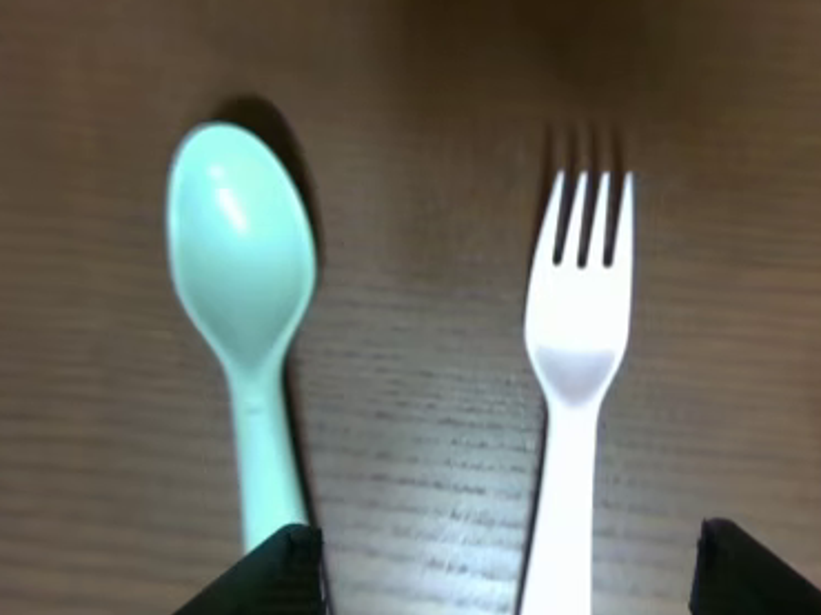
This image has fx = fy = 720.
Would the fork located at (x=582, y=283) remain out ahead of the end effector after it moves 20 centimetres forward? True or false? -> False
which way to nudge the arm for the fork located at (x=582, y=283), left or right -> Right
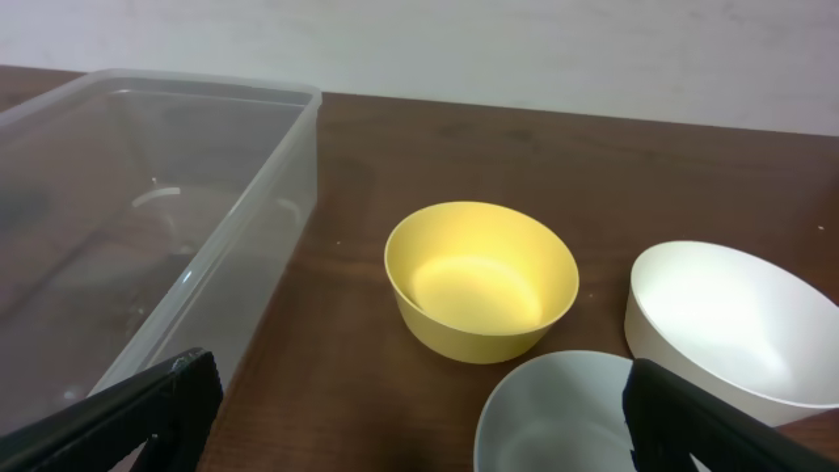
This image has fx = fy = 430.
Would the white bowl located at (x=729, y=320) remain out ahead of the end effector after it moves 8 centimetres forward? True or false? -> True
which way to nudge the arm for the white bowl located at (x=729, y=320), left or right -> Right
